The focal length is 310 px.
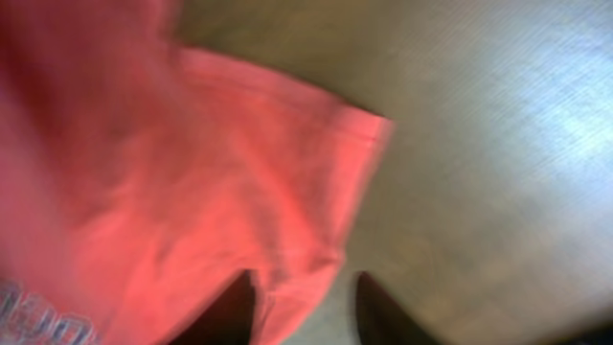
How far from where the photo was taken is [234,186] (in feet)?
0.685

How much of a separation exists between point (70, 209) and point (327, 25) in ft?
0.748

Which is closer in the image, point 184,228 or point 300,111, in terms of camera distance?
point 300,111

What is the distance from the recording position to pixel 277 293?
0.807 feet

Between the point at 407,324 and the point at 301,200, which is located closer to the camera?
the point at 407,324

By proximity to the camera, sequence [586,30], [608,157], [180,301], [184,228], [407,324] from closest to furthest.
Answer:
1. [407,324]
2. [586,30]
3. [608,157]
4. [184,228]
5. [180,301]

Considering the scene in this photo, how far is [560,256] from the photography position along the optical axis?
0.203 metres

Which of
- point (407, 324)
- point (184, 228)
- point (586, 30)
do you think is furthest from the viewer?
point (184, 228)

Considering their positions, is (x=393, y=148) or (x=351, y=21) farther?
(x=393, y=148)

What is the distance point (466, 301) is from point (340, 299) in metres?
0.093

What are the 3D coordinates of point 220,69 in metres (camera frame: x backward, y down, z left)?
(-0.177, -0.058, 0.047)

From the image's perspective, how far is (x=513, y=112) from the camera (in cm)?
16.9

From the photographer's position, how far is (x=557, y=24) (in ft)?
0.491

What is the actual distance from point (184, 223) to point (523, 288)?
0.247m

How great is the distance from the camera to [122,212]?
0.229m

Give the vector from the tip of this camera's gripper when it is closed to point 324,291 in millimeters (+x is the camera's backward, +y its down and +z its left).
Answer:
(-145, 58, -16)

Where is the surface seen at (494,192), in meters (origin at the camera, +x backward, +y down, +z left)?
(-0.190, 0.013, -0.117)

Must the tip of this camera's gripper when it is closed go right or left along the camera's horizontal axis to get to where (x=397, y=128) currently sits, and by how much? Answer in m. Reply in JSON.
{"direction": "right", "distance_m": 0.055}

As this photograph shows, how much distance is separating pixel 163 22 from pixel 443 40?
5.92 inches

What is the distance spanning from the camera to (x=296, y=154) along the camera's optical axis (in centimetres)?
19.4

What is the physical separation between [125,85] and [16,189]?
0.132 meters

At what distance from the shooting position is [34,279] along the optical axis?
0.272 meters

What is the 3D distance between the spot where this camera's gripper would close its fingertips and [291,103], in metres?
0.114

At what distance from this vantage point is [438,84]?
0.168 meters

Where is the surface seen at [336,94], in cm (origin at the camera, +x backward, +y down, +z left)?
(-17.6, -4.4, -1.9)

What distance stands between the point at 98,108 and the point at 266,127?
0.109m

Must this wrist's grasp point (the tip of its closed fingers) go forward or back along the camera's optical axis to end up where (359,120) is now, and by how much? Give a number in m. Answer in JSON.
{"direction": "forward", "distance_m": 0.086}
